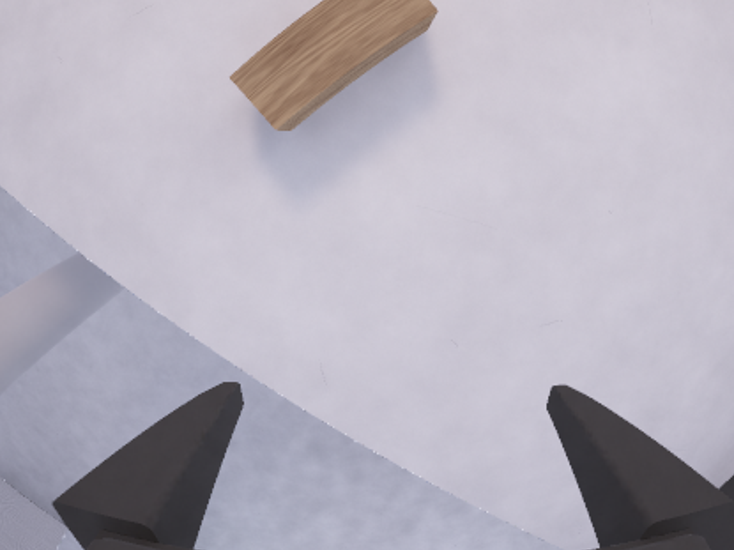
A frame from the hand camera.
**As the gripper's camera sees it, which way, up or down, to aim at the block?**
up

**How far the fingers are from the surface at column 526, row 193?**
17.9 cm

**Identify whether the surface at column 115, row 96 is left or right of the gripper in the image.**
left

